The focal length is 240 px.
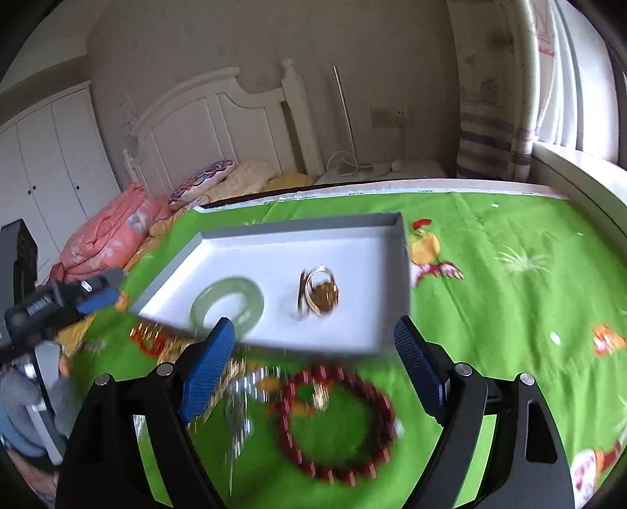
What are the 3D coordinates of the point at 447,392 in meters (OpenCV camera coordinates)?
(0.044, 0.045, 0.063)

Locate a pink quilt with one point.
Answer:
(106, 235)

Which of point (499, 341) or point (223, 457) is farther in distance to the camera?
point (499, 341)

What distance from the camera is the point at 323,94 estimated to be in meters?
0.88

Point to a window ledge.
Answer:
[580,172]

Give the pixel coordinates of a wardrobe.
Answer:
(47, 157)

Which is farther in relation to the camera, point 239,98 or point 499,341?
point 239,98

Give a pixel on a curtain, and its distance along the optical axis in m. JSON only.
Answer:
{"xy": [494, 118], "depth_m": 0.471}

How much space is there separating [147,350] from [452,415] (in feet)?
0.91

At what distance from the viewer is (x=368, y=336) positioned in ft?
0.57

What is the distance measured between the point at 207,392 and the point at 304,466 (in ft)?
0.28

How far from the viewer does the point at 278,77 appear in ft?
2.84

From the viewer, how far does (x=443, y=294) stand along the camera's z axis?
0.19 m

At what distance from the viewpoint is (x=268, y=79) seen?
2.887ft

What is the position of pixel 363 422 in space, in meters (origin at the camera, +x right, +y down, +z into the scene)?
(0.030, 0.102, 0.123)

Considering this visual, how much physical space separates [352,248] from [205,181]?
88.2 cm

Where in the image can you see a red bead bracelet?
(337, 423)

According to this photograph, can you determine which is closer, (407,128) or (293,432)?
(293,432)

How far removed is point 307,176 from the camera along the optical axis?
1.05 m

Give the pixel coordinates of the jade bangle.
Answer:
[251, 298]

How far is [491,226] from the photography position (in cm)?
24.2

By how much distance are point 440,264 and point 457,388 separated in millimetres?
178

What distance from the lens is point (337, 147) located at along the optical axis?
1.01m
